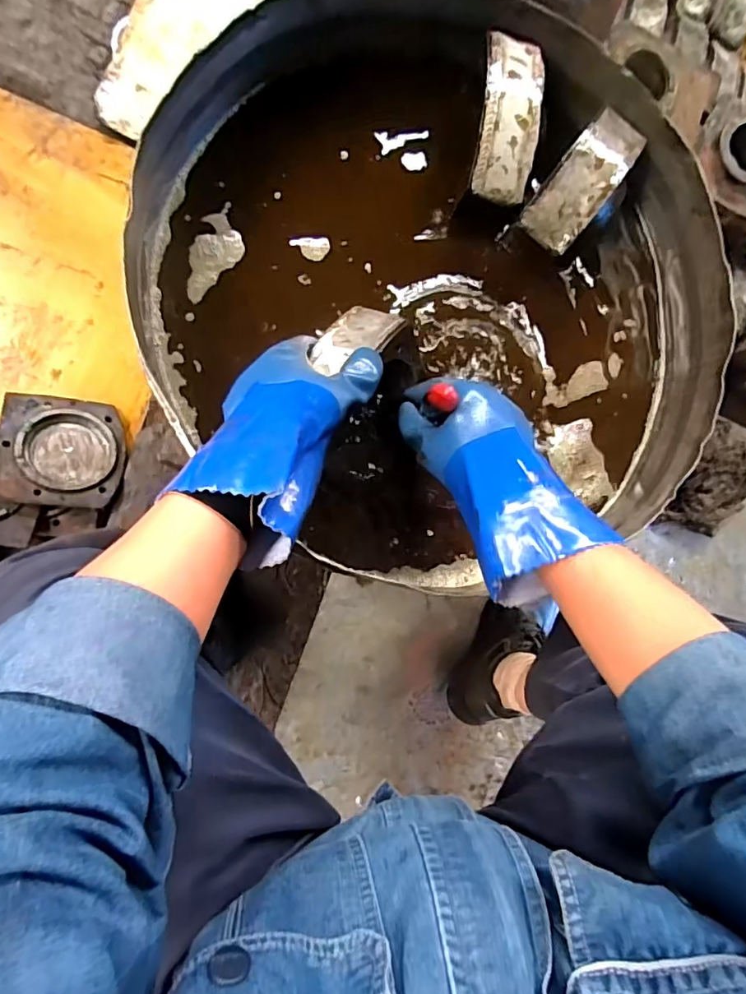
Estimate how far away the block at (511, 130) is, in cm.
49.4
